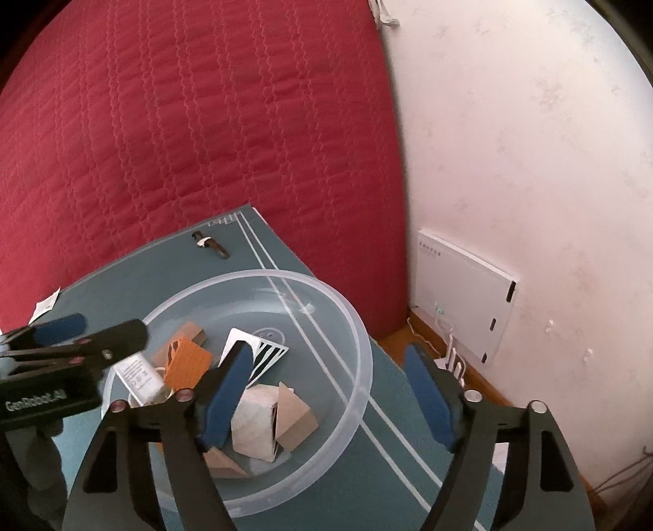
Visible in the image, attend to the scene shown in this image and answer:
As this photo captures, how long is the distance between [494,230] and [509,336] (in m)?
0.302

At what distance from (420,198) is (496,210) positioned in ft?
0.930

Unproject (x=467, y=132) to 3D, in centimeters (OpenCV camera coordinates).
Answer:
(34.6, -35.9, 48.1)

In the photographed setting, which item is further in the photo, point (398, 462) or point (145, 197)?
point (145, 197)

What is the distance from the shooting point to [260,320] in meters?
0.233

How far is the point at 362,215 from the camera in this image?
752 millimetres

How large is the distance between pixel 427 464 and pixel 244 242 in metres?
0.386

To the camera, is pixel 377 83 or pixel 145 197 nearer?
pixel 145 197

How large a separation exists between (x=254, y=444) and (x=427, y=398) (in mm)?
112

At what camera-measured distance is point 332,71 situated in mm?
512

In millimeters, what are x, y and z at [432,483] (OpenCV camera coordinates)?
(59, 116, 98)

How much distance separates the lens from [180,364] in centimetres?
15.0

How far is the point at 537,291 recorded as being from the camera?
1.477 ft

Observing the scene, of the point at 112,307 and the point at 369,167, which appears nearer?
the point at 112,307

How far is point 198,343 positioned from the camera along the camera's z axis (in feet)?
0.685

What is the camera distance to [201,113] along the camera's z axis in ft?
1.470

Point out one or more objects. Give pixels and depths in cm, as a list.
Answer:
- wooden floor [482,380]: 70.0 cm
- red quilted cover [183,122]: 43.9 cm
- white wall [530,163]: 36.3 cm
- white flat box [461,297]: 71.3 cm

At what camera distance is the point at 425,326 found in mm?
955
